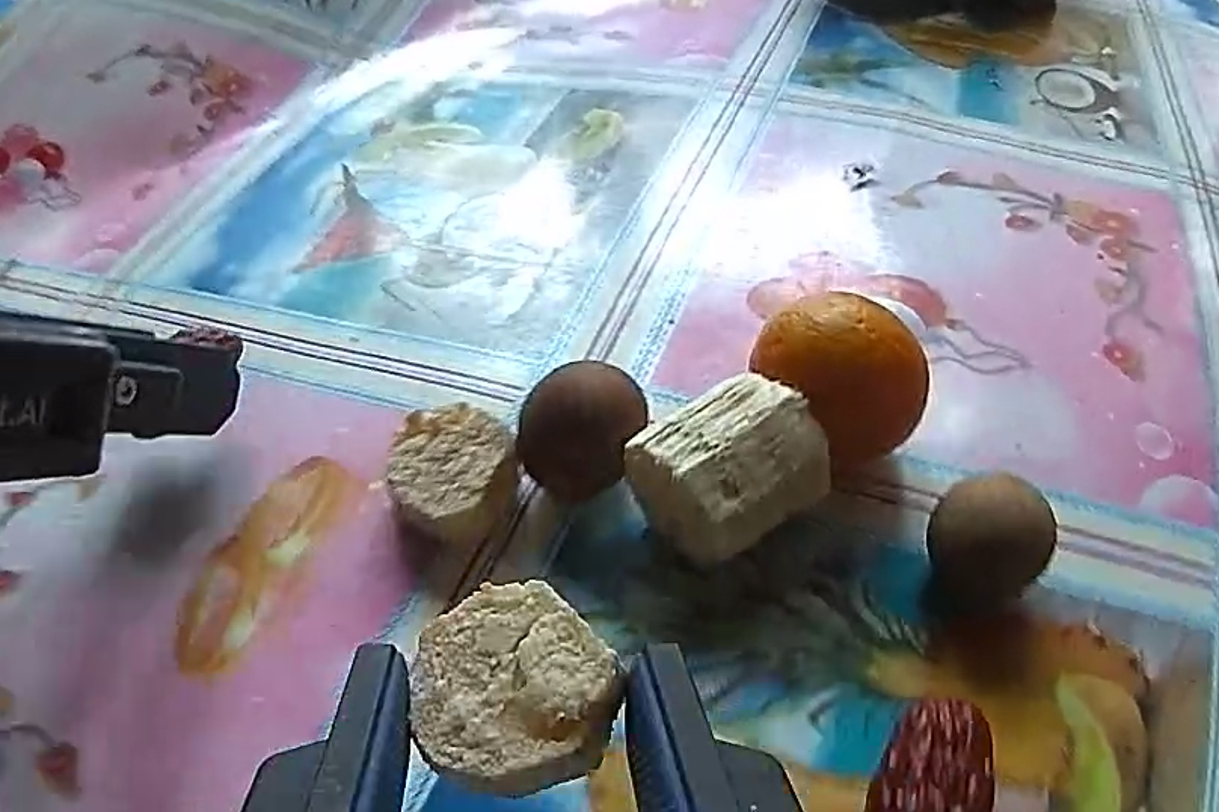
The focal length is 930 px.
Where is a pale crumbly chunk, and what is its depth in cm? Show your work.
Location: (513, 687)
Endpoints: (415, 657), (613, 715)
Span in the image = sqrt((613 - 415)^2 + (715 - 657)^2) = 206 px
Real span: about 2.7 cm
Distance from the camera = focal length * real span / span in the image = 930 * 2.7 / 206 = 12.2 cm
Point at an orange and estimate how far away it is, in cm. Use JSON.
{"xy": [841, 346], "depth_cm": 15.5}
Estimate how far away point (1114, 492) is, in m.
0.158
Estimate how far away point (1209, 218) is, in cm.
20.7
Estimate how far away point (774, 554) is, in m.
0.164
